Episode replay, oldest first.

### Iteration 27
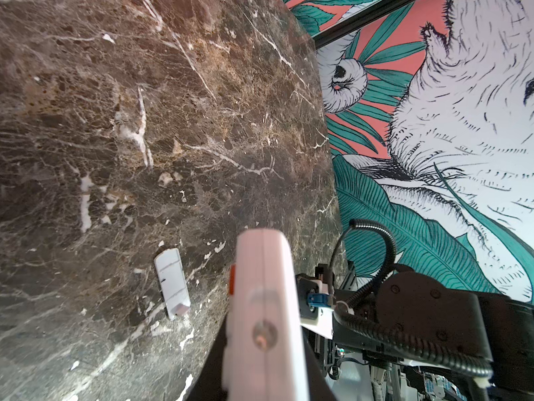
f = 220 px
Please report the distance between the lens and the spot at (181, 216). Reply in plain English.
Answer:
Around 0.233 m.
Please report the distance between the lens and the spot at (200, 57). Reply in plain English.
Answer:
Its depth is about 0.279 m.
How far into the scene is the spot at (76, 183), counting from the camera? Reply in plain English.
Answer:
The spot at (76, 183) sits about 0.160 m away.

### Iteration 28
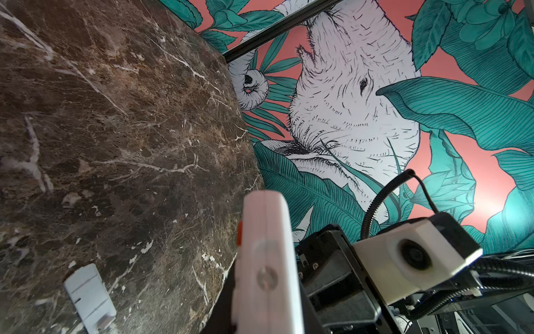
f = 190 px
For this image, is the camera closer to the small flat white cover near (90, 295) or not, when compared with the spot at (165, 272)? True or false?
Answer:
True.
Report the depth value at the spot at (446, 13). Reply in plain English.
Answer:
Around 0.616 m.
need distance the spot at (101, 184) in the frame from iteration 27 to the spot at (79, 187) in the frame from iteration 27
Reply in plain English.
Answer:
~0.015 m
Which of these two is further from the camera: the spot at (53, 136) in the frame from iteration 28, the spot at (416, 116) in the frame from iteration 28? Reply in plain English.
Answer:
Probably the spot at (416, 116) in the frame from iteration 28.
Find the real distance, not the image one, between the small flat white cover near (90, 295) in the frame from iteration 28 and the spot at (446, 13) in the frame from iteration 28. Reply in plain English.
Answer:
Roughly 1.063 m.
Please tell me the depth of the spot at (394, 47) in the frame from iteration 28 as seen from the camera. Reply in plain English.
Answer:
Approximately 0.667 m.
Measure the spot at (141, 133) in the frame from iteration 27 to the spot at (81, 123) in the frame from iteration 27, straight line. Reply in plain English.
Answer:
The distance is about 0.046 m.
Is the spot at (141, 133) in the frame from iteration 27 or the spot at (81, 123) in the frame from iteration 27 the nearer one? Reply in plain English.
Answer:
Going with the spot at (81, 123) in the frame from iteration 27.
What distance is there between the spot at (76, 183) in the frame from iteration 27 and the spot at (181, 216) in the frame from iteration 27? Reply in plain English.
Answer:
Approximately 0.093 m.
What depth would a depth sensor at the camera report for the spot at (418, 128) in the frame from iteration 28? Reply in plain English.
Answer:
About 0.671 m.
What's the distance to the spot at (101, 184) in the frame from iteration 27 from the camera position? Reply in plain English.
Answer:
0.173 m from the camera.
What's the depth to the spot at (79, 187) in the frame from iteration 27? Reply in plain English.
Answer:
The spot at (79, 187) in the frame from iteration 27 sits about 0.161 m away.
